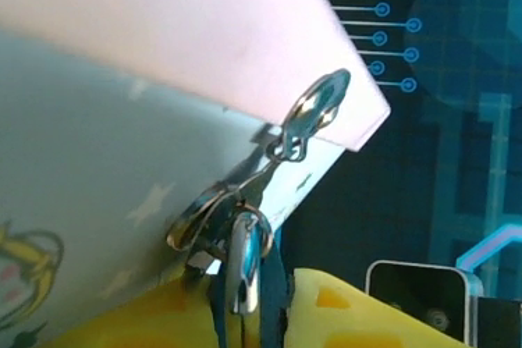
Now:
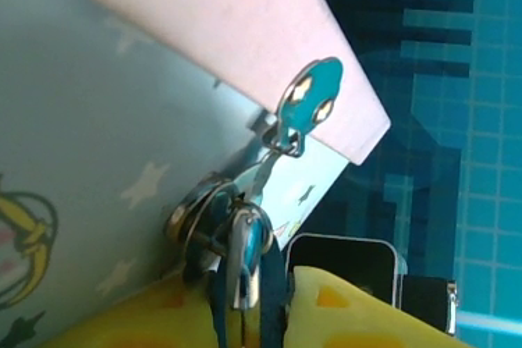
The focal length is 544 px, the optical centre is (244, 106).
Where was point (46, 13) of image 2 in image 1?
moved
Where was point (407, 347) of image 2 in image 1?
on the gripper
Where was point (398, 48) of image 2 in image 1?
out of view
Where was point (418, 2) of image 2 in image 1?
out of view
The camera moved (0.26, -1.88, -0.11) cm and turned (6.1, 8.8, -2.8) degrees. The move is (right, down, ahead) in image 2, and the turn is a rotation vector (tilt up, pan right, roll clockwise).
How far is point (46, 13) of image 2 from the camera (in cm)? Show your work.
Match in image 1: it moved, so can't triangulate
Depth ≈ 4.3 cm
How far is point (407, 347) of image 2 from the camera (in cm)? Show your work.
Match in image 1: it moves with the camera, so can't triangulate
Depth ≈ 6.8 cm
